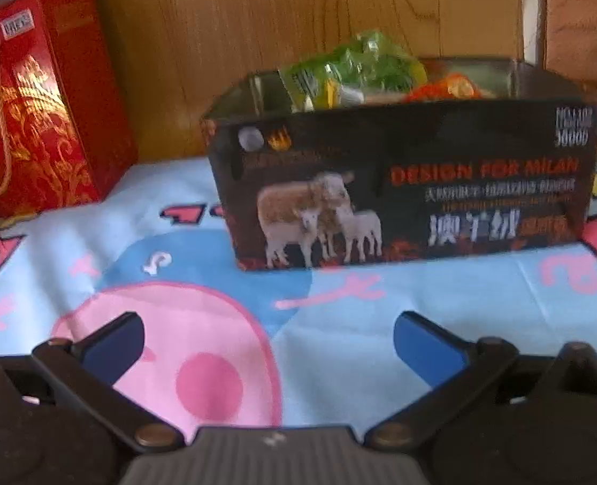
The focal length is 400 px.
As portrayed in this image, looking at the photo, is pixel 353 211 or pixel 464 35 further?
pixel 464 35

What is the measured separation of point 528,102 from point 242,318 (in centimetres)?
16.4

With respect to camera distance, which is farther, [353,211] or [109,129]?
[109,129]

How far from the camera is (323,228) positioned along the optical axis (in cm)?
19.2

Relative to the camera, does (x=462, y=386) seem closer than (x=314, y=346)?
Yes

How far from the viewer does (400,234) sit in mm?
190

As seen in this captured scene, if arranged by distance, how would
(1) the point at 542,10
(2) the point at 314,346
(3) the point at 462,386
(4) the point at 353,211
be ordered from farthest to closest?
(1) the point at 542,10
(4) the point at 353,211
(2) the point at 314,346
(3) the point at 462,386

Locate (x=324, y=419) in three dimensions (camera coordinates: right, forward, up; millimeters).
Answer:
(10, 136, -65)

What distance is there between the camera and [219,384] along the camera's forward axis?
154 millimetres

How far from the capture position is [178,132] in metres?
0.39

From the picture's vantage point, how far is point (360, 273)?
197 mm

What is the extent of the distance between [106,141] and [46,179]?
67 mm

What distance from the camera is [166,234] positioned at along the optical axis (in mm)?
253

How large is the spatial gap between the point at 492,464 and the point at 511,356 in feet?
0.14

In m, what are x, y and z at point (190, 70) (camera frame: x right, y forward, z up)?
(-0.105, 0.357, 0.169)

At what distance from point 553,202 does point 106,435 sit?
0.21 metres

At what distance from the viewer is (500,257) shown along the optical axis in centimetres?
19.0

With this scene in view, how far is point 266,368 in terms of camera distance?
158 mm

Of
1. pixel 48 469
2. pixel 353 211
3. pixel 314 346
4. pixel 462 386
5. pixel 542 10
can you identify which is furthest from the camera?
pixel 542 10

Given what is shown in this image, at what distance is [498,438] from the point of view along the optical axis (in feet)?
0.19

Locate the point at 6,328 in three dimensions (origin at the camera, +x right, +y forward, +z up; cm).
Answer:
(-17.4, 18.8, -5.5)

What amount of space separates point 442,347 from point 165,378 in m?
0.11

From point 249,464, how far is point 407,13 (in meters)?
0.37
